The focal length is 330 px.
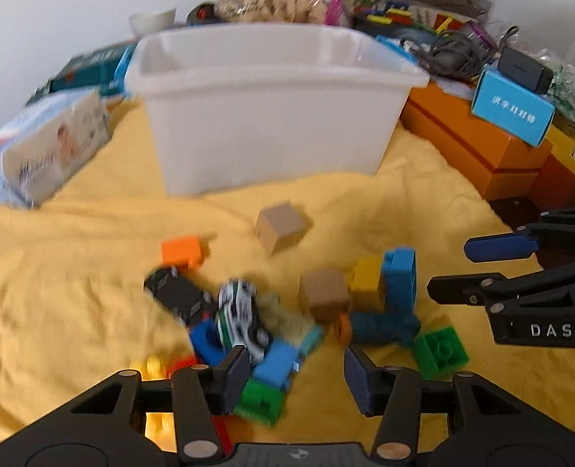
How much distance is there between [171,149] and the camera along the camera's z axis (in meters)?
0.26

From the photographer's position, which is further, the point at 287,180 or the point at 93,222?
the point at 287,180

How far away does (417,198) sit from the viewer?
324 millimetres

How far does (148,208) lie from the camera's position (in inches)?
11.48

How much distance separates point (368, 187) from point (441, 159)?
0.13 meters

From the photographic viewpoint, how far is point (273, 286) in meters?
0.24

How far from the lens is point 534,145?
301 millimetres

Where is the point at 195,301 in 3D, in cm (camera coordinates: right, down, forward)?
(-6.4, 4.6, 21.6)

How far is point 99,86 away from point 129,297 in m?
0.46

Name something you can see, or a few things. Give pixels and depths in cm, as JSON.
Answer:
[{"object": "white plastic bin", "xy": [270, 113], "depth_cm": 26.2}, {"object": "black toy car", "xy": [178, 294], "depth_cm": 22.0}, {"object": "green brick", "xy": [441, 351], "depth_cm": 19.7}, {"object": "tissue pack", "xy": [43, 148], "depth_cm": 27.4}, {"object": "tan cube", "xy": [281, 231], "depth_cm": 25.2}, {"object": "yellow cloth", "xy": [56, 301], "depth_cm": 21.2}]

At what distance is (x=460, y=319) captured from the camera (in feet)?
0.75

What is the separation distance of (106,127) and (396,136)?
389 millimetres

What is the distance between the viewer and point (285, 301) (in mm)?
235

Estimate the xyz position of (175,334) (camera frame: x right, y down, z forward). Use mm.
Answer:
(-78, 68, 208)

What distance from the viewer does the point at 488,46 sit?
42.1 centimetres

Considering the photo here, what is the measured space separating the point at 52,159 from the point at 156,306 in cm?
23.1

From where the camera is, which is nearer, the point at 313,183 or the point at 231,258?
the point at 231,258

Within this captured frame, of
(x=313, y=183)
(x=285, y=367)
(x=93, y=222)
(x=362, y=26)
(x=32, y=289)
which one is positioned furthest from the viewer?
(x=362, y=26)
